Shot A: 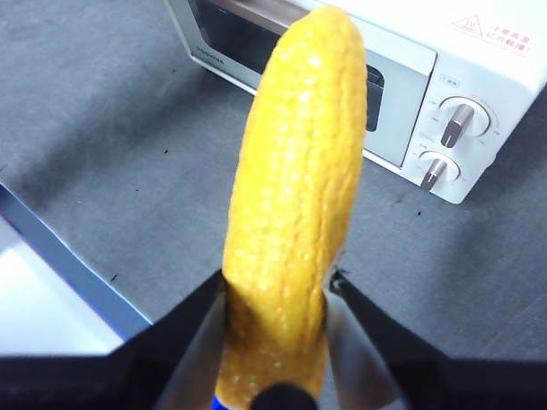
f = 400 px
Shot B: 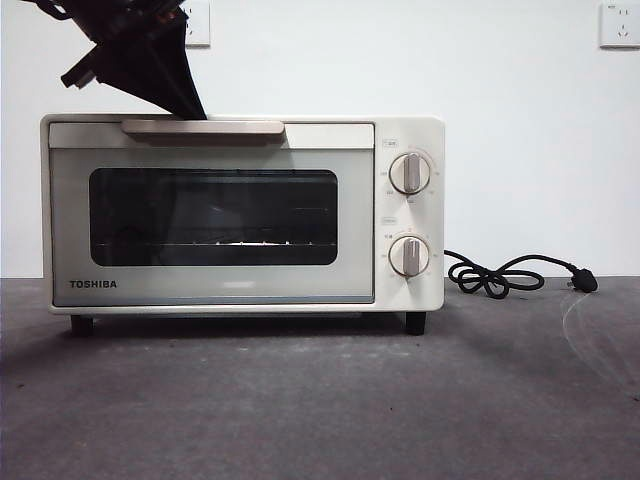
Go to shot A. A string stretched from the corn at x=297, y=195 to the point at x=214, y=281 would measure 1.4 inches.
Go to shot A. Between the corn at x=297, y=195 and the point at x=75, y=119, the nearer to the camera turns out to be the corn at x=297, y=195.
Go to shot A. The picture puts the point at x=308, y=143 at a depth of 4.2 inches.
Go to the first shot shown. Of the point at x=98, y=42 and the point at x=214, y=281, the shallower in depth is the point at x=214, y=281.
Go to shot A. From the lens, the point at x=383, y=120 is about 14.1 inches away.
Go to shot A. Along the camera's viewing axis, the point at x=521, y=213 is 16.3 inches out.
